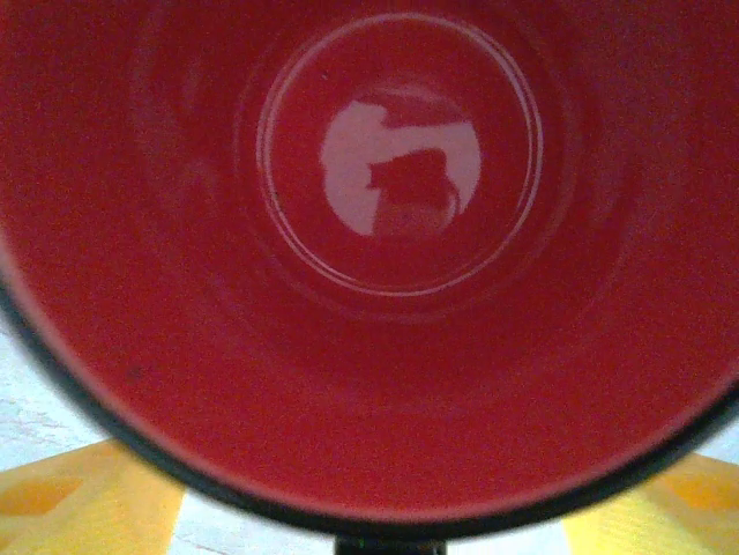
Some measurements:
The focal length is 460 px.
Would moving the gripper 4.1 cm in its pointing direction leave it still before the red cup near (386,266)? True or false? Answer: True
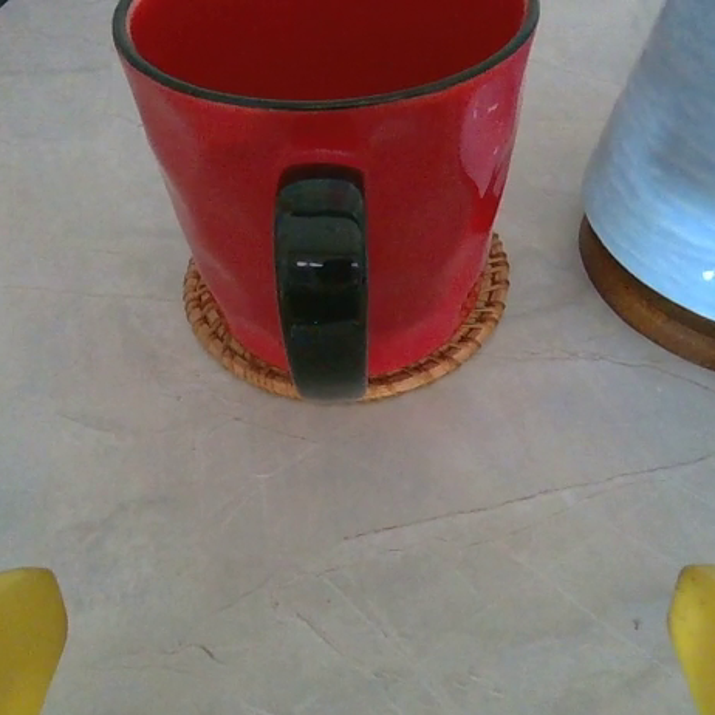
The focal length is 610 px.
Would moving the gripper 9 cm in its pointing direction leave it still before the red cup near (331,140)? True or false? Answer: False
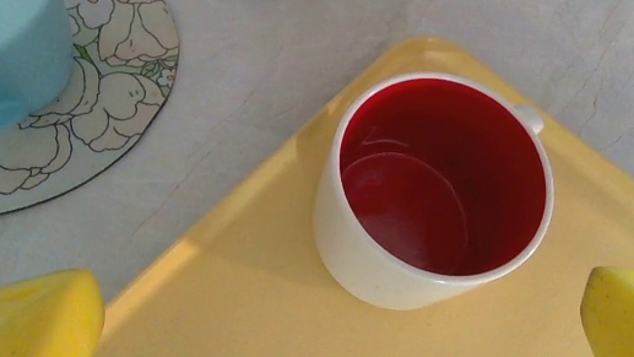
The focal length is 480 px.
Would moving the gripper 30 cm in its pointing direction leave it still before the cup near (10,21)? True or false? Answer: False
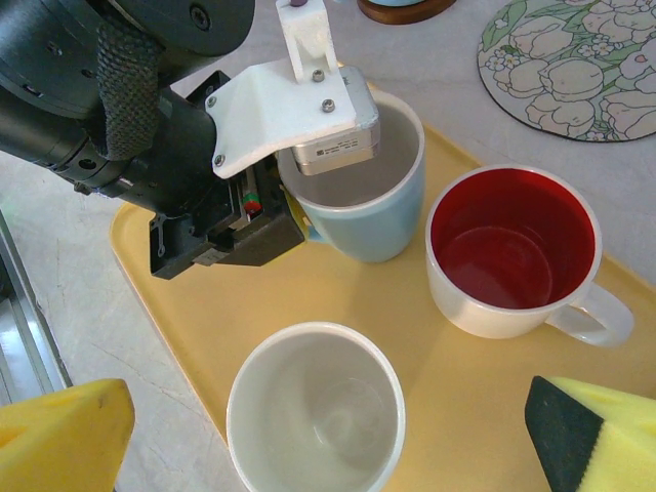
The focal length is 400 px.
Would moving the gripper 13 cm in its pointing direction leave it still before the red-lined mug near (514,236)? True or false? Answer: True
